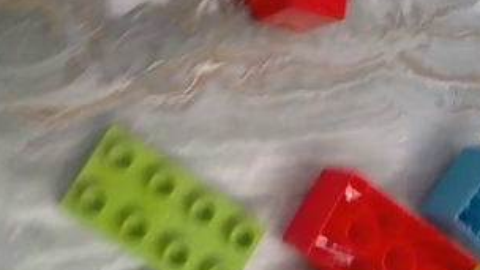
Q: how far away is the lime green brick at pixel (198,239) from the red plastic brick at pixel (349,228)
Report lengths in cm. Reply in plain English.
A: Approximately 5.0cm.
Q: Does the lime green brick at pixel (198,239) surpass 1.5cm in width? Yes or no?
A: Yes.
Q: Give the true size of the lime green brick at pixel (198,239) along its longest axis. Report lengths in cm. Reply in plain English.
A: It comes to about 6.2cm.
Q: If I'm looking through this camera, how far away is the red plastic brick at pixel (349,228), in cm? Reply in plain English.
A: Approximately 20.4cm.
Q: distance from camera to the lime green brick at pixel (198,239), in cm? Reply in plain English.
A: About 20.2cm from the camera.
